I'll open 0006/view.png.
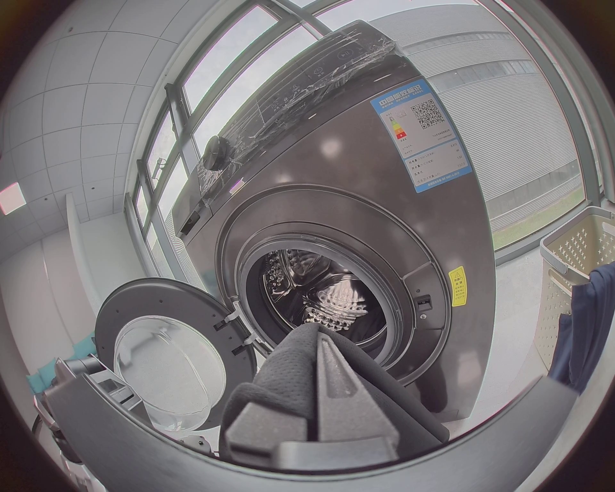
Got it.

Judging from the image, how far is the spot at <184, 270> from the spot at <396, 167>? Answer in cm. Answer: 274.7 cm
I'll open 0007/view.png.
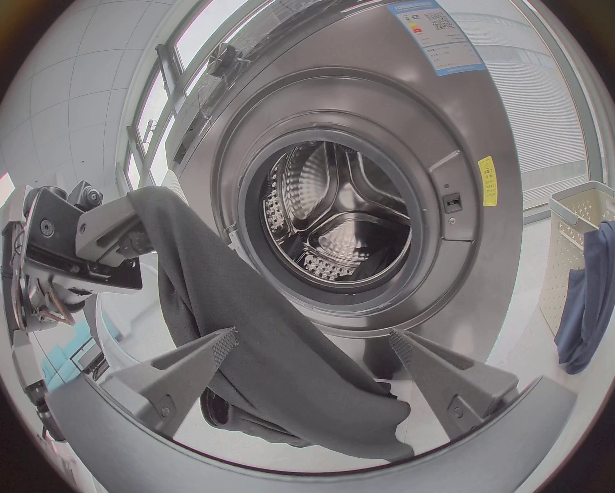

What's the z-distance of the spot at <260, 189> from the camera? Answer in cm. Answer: 30.4 cm
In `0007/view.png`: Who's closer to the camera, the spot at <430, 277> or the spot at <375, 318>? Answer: the spot at <430, 277>
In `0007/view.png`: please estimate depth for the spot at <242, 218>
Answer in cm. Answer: 29.9 cm
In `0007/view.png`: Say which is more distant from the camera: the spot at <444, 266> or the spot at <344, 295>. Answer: the spot at <344, 295>
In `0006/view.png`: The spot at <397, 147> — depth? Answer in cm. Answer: 14.0 cm
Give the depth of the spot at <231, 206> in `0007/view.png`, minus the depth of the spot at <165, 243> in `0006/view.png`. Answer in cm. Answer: -177.9 cm
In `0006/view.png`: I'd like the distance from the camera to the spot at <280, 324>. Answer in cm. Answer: 41.0 cm
